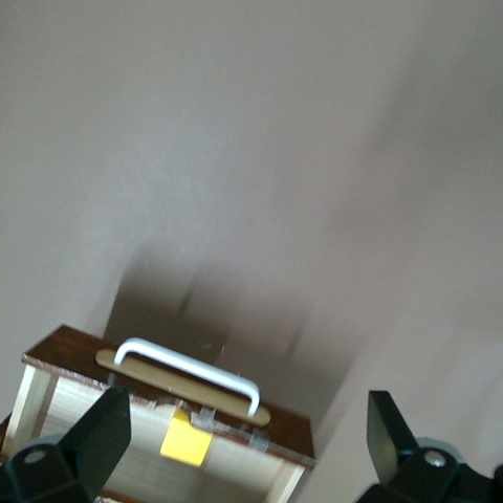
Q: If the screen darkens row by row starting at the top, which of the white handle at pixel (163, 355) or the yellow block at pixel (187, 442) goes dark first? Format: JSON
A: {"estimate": "the white handle"}
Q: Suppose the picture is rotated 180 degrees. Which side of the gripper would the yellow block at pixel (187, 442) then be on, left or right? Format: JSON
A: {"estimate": "right"}
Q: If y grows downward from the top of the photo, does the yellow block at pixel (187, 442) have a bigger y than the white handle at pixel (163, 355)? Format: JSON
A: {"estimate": "yes"}
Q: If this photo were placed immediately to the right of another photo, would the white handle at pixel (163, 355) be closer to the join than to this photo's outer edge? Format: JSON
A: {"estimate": "yes"}
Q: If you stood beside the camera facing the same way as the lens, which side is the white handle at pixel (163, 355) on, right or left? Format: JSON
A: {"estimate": "left"}
